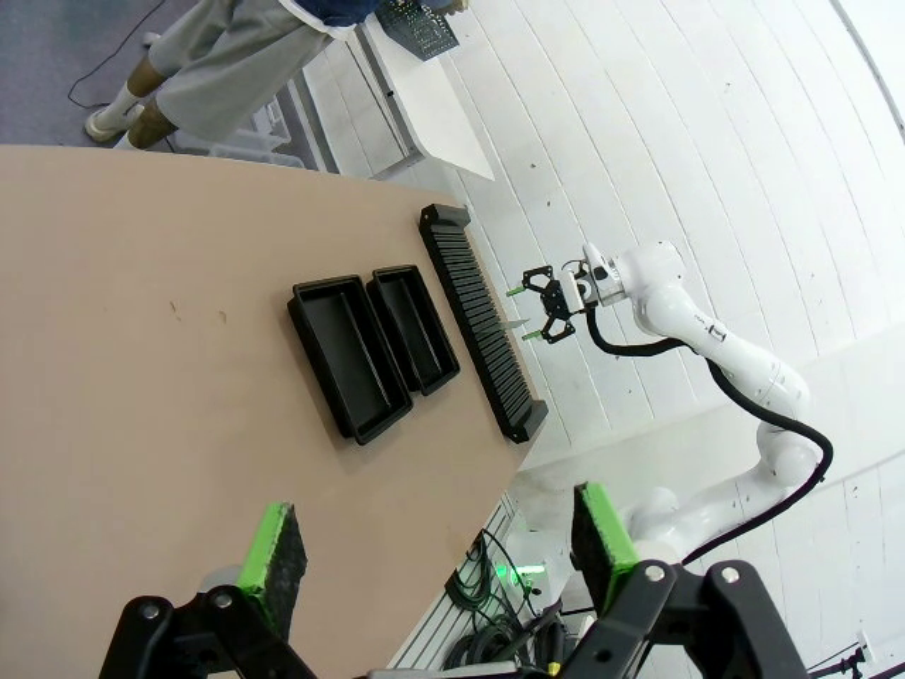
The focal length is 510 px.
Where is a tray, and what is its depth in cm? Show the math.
Pixel: (331, 311)
Edges: (319, 282), (382, 431)
Size in pixels = √((382 - 319)² + (431 - 282)²) = 162 px
Actual size ≈ 18.9 cm
Distance from the camera = focal length × actual size / size in pixels = 510 × 18.9 / 162 = 59.5 cm
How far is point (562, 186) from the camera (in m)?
2.06
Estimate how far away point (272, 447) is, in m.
0.47
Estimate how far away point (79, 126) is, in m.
1.23
